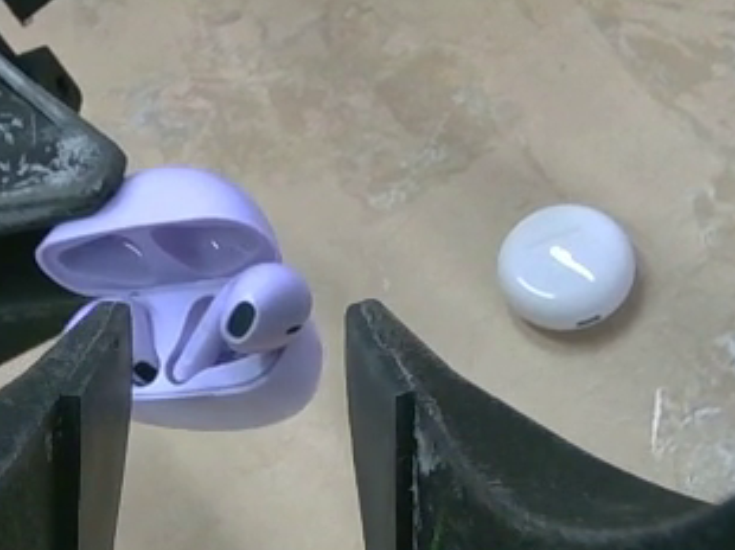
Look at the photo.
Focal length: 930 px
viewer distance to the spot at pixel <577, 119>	41 centimeters
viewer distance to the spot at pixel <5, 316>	19 centimeters
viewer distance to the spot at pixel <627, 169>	39 centimeters
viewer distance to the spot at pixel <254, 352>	15 centimeters
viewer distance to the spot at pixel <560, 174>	40 centimeters
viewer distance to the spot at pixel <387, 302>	40 centimeters
